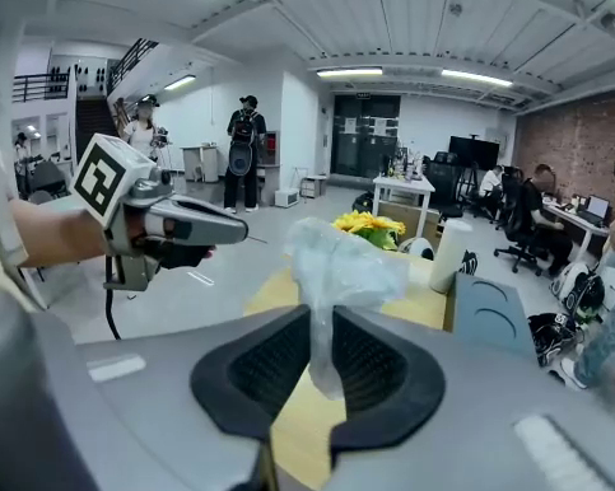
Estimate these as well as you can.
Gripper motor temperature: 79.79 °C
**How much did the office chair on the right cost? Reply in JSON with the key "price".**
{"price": "can't tell from the photo"}

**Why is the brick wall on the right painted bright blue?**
The brick wall on the right isn't blue; it is reddish-brown.

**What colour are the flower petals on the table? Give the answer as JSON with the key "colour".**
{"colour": "yellow"}

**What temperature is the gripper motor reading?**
The gripper motor is reading 79.79 °C.

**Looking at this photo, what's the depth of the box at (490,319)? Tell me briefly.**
About 0.25 m.

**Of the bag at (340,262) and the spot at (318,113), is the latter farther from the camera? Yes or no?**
yes

